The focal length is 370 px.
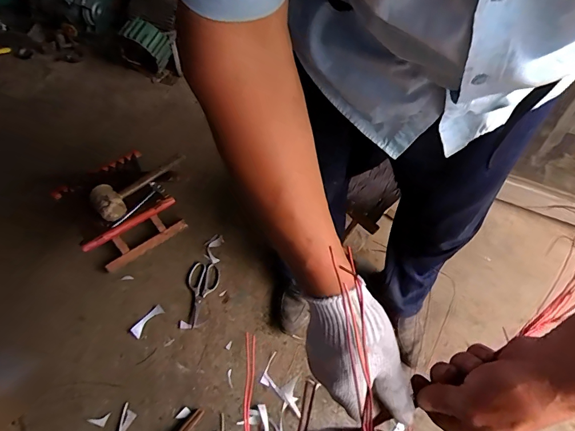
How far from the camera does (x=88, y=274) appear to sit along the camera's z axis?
115.0 cm

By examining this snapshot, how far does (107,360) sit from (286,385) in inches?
20.04

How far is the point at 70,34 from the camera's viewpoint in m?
1.48

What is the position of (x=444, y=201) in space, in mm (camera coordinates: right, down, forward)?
(282, -25, 665)

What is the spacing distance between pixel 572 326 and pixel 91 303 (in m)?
1.21

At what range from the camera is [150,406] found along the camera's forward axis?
1.00 meters

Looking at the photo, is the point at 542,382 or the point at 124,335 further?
the point at 124,335

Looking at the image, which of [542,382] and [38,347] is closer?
[542,382]

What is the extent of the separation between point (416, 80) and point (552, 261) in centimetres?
107.1

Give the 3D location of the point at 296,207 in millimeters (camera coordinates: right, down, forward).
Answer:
(8, -7, 324)

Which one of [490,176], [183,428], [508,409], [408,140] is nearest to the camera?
[508,409]

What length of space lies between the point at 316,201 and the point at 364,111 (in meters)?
0.20

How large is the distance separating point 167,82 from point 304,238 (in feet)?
4.38

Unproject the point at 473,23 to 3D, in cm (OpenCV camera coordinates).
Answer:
(11.8, -12.2, 23.5)

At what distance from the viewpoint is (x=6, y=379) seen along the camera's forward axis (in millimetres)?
973

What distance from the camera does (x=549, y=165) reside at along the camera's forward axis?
47.22 inches

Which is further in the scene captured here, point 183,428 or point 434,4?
point 183,428

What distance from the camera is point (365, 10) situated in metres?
0.33

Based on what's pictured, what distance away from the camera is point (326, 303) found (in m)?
0.34

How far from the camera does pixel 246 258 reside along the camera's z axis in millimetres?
1193

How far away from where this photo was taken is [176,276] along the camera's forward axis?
1.23 meters

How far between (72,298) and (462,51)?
47.40 inches

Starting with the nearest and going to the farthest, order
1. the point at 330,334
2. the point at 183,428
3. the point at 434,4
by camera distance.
the point at 434,4 < the point at 330,334 < the point at 183,428
